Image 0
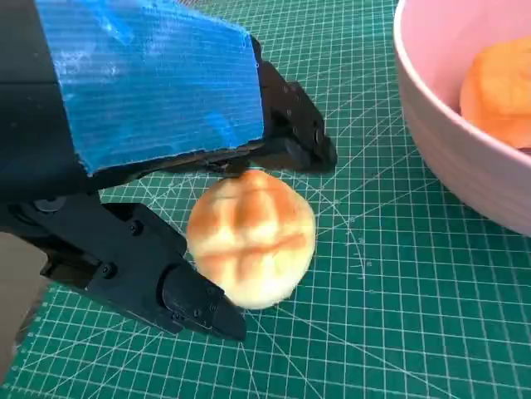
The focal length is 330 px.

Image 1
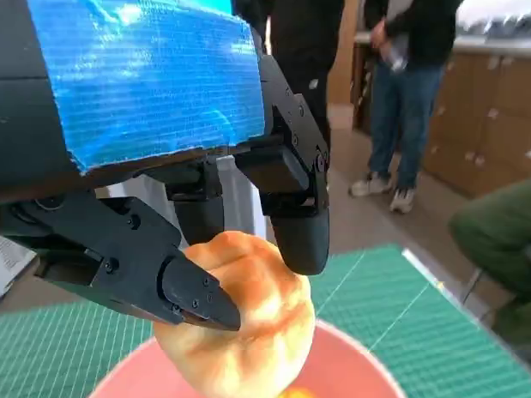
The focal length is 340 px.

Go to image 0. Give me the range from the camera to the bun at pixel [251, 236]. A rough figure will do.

Roughly 166 mm from the viewpoint.

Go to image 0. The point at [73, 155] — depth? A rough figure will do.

Roughly 69 mm from the viewpoint.

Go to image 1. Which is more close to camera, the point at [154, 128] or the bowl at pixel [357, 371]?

It looks like the point at [154, 128] is nearer.

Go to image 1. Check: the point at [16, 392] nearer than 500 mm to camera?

yep

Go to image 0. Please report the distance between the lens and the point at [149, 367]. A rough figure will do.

184 mm, roughly.

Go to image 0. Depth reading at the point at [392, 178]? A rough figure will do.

Estimated at 218 mm.

